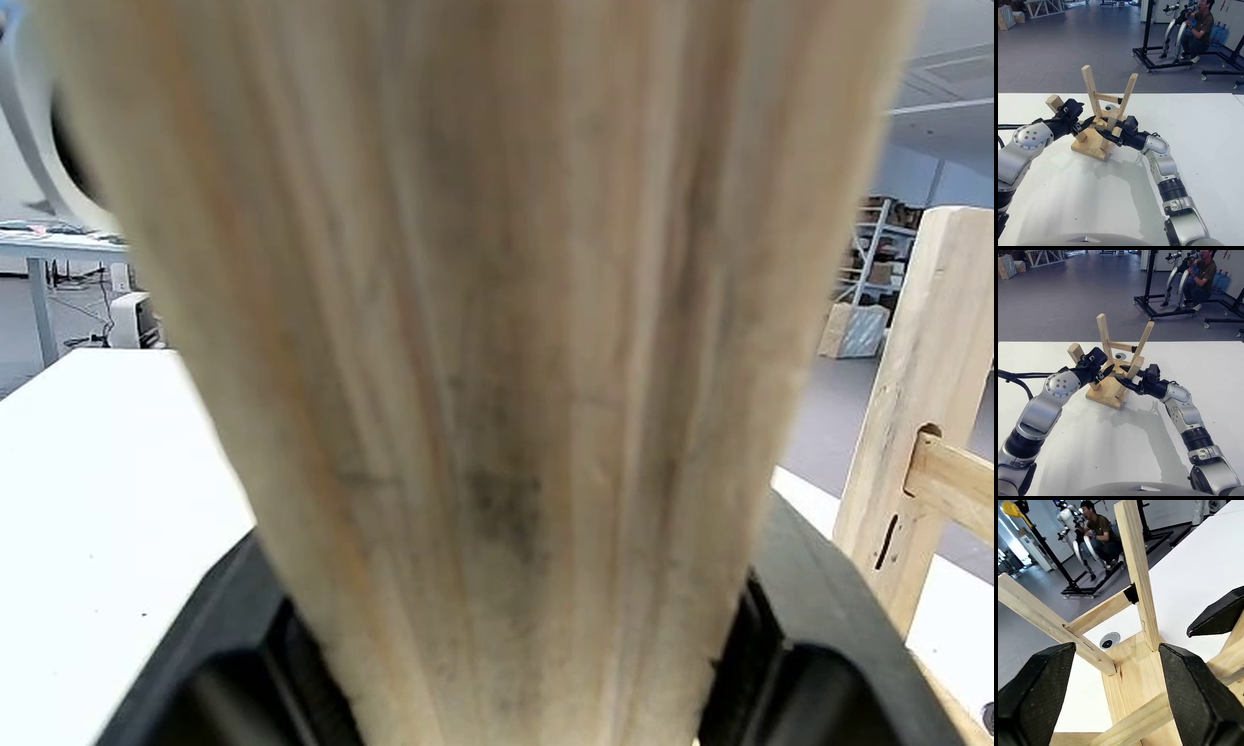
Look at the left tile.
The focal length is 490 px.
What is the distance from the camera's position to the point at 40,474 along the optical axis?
392mm

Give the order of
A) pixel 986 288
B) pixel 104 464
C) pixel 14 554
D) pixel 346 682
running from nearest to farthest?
pixel 346 682, pixel 986 288, pixel 14 554, pixel 104 464

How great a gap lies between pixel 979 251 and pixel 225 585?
0.27 meters

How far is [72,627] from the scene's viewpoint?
258mm

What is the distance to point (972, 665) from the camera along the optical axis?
0.858 feet

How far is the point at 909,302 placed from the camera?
0.654 feet

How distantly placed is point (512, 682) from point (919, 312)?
221mm

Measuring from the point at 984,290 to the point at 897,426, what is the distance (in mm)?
64

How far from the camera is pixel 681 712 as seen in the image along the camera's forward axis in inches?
2.42

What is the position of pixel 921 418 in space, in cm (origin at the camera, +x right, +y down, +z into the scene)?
(17.3, 1.9, 19.3)

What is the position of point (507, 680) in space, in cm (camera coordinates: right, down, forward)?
(0.1, 4.2, 6.7)

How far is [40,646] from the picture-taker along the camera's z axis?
24.6 cm

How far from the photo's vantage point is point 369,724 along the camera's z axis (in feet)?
0.20

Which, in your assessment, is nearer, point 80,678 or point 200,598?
point 200,598

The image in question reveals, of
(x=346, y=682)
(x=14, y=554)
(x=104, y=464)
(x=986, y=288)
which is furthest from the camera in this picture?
(x=104, y=464)

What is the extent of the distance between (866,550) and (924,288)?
11.3 cm

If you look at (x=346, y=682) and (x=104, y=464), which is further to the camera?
(x=104, y=464)

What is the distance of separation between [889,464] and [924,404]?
1.13 inches

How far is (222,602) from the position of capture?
0.06 meters

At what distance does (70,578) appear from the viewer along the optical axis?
11.44 inches

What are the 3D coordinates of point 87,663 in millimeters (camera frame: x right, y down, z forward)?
(-195, 139, 239)

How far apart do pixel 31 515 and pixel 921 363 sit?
1.696 feet

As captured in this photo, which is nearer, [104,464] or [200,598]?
[200,598]
